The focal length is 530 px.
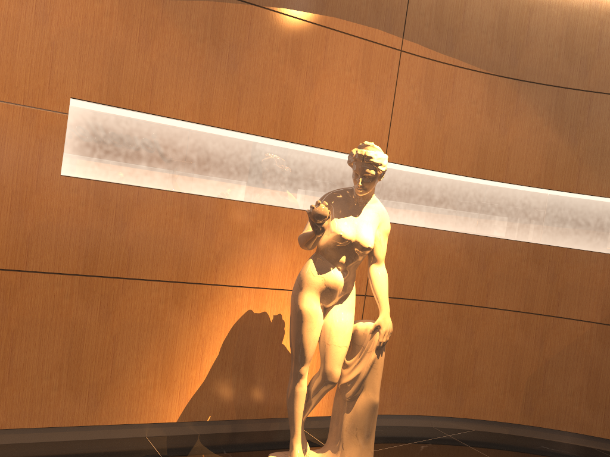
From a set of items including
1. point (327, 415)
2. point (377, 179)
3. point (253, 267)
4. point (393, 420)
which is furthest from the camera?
point (393, 420)

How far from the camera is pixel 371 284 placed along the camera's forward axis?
284 centimetres

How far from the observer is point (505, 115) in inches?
150

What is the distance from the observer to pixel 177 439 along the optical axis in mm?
3121

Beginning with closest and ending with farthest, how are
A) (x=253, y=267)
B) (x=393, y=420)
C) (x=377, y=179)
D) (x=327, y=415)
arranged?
1. (x=377, y=179)
2. (x=253, y=267)
3. (x=327, y=415)
4. (x=393, y=420)

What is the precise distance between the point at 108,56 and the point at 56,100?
36cm

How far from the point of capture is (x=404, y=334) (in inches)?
147

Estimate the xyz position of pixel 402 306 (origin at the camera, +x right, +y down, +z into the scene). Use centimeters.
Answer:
(69, 55, 370)

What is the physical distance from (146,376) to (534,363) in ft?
9.03

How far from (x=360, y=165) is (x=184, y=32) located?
1.26 m

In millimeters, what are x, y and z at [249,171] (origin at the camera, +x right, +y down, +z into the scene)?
(-334, -345, 3171)

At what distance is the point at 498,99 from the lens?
3.79 metres

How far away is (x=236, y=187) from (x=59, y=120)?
101 centimetres

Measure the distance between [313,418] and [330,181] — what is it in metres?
1.59

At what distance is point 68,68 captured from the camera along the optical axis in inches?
107

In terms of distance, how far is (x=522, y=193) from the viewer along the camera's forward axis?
152 inches

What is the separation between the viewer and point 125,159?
2875 mm

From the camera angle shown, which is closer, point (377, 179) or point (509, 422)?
point (377, 179)

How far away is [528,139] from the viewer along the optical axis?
384cm

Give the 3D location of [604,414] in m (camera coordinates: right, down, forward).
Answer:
(2.19, 1.36, 3.87)

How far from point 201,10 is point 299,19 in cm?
60

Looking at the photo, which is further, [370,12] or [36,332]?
[370,12]
